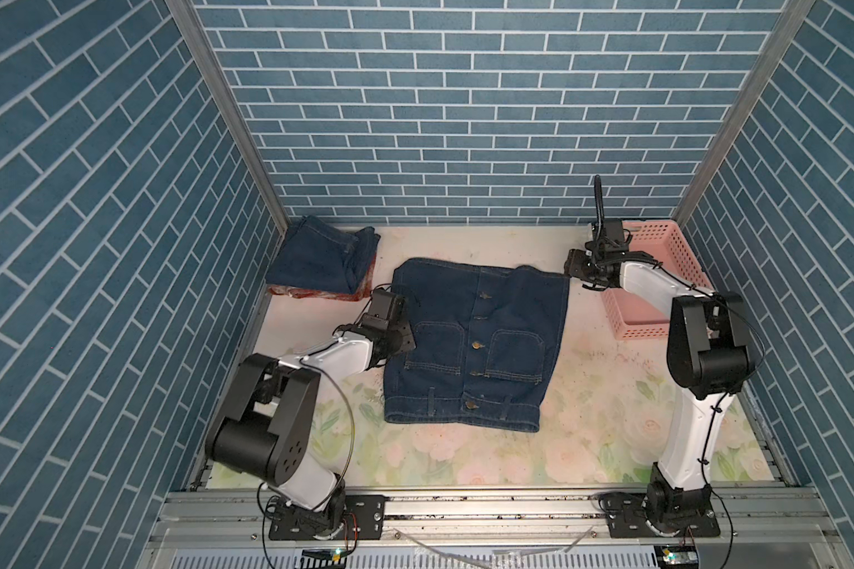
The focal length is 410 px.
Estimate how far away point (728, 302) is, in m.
0.567
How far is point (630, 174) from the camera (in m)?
1.140
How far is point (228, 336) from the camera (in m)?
0.986
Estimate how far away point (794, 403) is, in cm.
83.1
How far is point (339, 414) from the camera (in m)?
0.878
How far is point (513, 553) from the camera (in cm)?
71.9
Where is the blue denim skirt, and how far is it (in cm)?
(314, 255), 106.0 cm
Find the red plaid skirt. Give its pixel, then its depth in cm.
(355, 296), 105.1 cm
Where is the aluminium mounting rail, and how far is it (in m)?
(185, 520), 0.762 m
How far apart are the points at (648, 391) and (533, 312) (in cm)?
30.9
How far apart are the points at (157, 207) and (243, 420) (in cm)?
50.6
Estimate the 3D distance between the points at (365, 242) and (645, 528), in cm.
89.5
